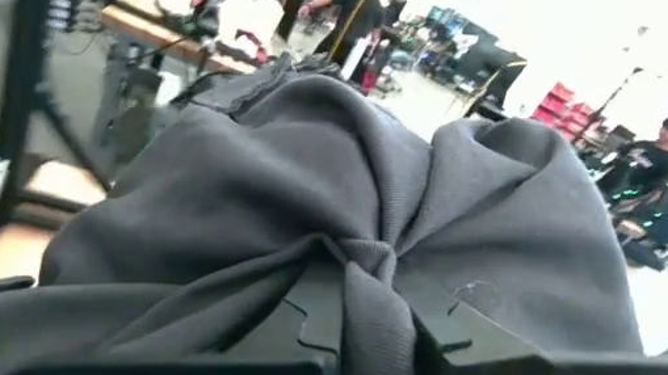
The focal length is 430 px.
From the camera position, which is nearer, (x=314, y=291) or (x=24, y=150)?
(x=314, y=291)

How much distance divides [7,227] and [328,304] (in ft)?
2.464

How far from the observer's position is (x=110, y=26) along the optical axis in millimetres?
1626

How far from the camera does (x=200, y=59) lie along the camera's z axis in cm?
175.5

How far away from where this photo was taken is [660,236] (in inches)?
150.79

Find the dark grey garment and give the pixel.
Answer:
(368,273)

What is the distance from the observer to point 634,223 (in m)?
3.588

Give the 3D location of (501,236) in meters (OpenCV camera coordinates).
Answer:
(0.047, 0.014, 0.121)

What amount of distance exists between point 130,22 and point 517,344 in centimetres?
191.3

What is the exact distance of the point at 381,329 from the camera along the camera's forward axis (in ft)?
0.225

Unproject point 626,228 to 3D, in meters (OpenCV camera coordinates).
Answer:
(2.358, 0.336, 3.511)

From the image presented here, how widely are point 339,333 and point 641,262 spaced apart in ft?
16.390

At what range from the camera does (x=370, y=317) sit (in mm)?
70

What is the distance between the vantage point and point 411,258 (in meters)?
0.115

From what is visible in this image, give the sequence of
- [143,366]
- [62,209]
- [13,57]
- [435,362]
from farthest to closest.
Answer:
[62,209] > [13,57] > [435,362] > [143,366]

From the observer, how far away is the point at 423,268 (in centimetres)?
11.5

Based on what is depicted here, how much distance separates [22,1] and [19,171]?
251mm

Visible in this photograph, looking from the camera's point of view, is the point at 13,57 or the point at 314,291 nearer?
the point at 314,291
